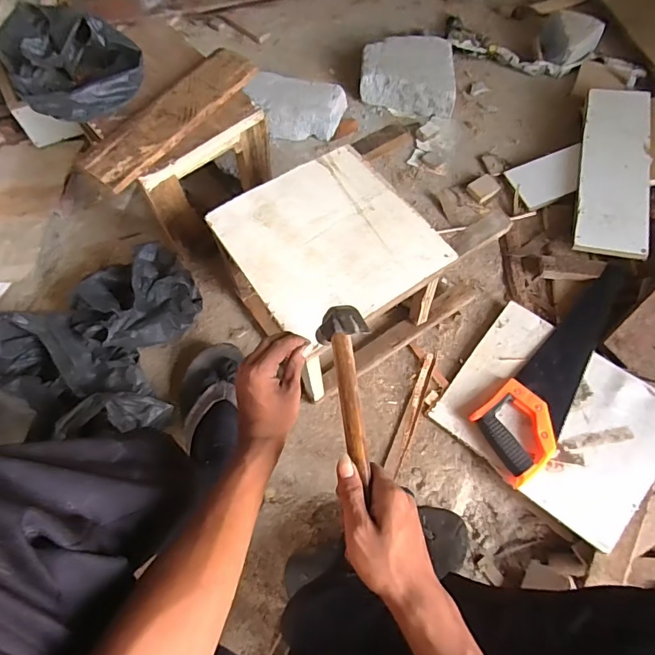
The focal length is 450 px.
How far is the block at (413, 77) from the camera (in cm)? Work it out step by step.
Endpoints: (360, 77), (455, 77)
Real size ≈ 21.0 cm
Size in pixels = 455 - 360 = 95 px
Depth = focal length × real size / size in pixels = 450 × 21.0 / 95 = 99.5 cm
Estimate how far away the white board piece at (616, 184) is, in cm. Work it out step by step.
Endpoints: (614, 90), (611, 256)
Real size ≈ 32.1 cm
Size in pixels = √((614 - 611)² + (256 - 90)²) = 166 px
Depth = focal length × real size / size in pixels = 450 × 32.1 / 166 = 87.0 cm
